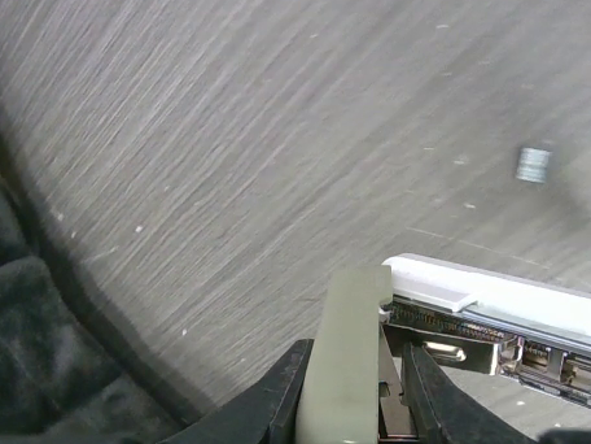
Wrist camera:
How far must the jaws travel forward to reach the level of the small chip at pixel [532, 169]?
approx. 12.2 cm
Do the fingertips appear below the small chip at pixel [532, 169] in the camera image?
yes
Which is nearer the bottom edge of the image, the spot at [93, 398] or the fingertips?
the spot at [93, 398]
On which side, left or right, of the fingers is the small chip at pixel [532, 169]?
right
